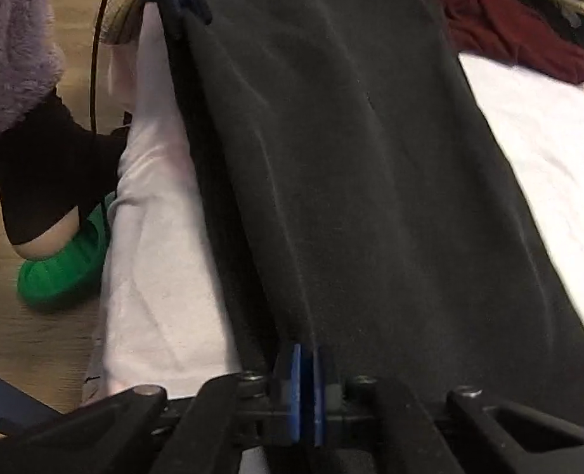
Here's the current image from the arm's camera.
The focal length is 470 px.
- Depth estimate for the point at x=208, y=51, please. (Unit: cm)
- That's 25.9 cm.
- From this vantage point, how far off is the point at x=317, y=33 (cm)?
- I'd say 30.6 cm.
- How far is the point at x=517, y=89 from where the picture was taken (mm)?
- Approximately 388 mm.
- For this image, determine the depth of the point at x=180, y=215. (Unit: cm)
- About 24.4 cm from the camera.
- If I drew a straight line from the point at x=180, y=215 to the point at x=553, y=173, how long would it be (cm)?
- I get 27.8 cm.
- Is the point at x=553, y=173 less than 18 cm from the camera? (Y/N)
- N
